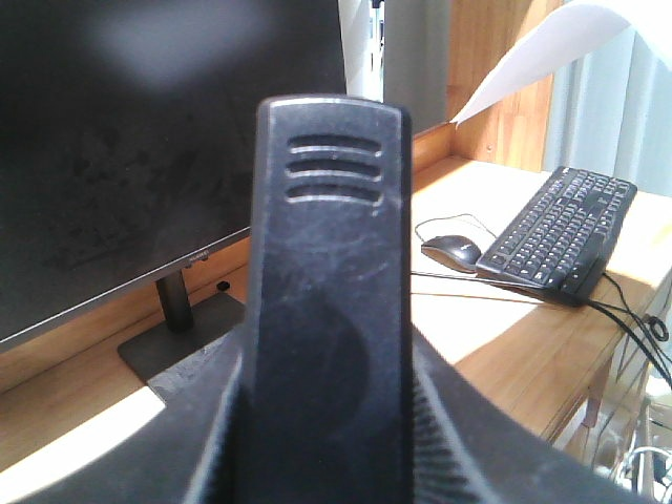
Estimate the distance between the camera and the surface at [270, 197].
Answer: It's about 9.7 cm away.
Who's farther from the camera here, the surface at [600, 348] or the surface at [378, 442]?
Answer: That would be the surface at [600, 348].
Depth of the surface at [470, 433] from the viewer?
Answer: 7.2 cm from the camera.
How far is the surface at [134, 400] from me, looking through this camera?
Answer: The camera is 63.0 cm from the surface at [134, 400].
